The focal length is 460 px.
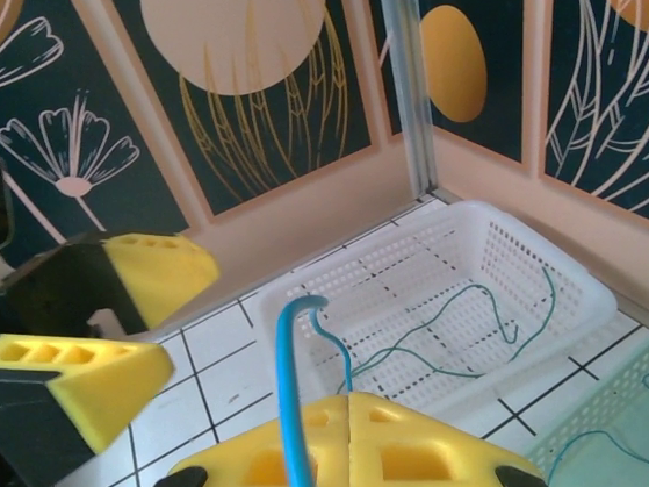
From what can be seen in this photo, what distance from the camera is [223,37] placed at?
0.646m

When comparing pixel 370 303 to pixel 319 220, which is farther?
pixel 319 220

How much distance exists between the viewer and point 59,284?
0.239m

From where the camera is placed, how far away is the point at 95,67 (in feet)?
1.965

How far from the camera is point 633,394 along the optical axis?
0.450 m

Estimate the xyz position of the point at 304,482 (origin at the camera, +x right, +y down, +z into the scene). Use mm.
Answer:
(-3, 32, 61)

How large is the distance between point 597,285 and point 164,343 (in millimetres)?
599

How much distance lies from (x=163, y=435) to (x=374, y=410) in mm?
585

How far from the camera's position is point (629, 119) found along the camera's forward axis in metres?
0.474

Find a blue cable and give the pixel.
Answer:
[290, 430]

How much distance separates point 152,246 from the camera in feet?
0.825

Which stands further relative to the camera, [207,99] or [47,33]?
[207,99]

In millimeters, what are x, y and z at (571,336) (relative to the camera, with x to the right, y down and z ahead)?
(234, 88, 422)

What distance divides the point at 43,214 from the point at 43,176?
0.056 meters

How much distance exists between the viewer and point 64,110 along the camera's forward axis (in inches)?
23.84

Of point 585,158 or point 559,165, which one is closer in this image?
point 585,158

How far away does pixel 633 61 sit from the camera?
0.443 metres

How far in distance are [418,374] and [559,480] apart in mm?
182
